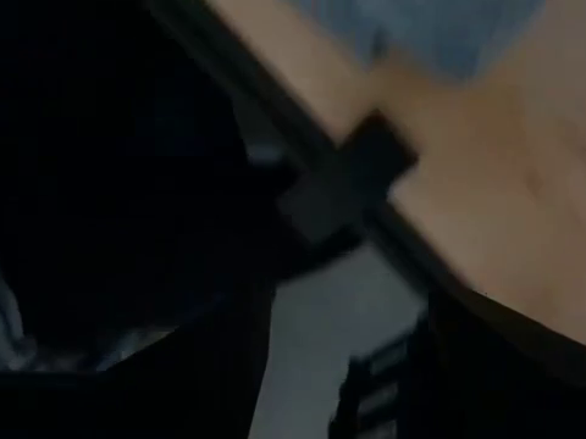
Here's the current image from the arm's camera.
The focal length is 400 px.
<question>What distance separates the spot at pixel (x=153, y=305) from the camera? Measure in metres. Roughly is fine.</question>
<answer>It's about 0.20 m away.</answer>
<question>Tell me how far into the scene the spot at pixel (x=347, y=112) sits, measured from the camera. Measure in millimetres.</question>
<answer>Roughly 143 mm from the viewpoint.</answer>
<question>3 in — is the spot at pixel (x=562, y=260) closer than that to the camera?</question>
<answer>No.</answer>
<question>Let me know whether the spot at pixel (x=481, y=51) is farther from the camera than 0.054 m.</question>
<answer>Yes.</answer>
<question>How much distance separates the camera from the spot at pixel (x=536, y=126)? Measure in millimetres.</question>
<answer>Estimated at 125 mm.</answer>
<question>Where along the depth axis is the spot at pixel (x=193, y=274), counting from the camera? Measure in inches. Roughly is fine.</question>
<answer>Somewhere near 8 in.</answer>
